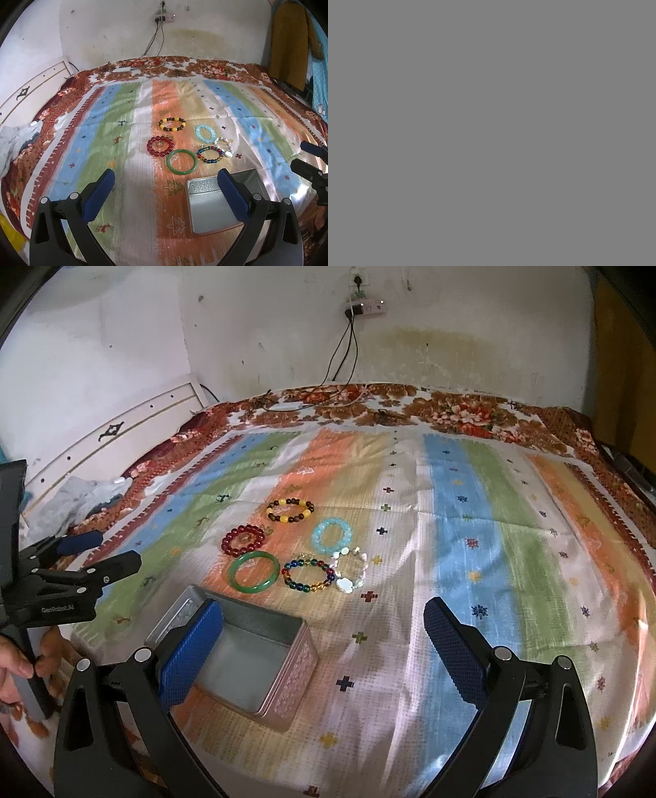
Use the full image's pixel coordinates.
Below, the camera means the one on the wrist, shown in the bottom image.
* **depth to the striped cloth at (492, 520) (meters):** 0.36
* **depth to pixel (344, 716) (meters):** 0.18
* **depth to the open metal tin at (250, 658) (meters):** 0.23
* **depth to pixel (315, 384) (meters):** 1.02
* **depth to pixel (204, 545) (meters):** 0.39
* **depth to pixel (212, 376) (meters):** 1.07
